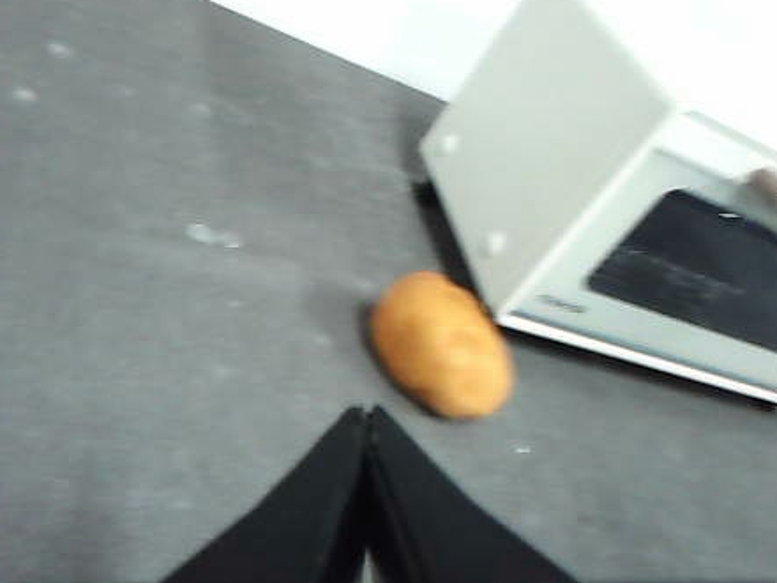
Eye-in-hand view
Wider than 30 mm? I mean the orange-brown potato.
yes
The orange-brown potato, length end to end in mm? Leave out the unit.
94
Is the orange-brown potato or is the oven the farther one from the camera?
oven
